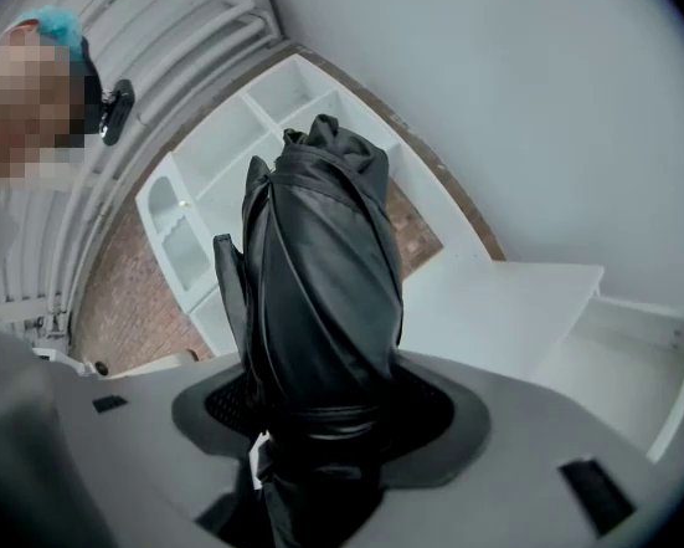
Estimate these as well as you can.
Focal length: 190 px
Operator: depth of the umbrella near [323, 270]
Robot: 8 centimetres.
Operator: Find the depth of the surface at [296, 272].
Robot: 8 centimetres.
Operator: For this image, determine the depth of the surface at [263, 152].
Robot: 59 centimetres.
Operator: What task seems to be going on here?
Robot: Handling a folded umbrella
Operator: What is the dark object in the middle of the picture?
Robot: A folded black umbrella
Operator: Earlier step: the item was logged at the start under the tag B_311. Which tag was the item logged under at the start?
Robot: B_311
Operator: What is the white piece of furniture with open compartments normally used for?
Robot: It is normally used for storing or displaying things.
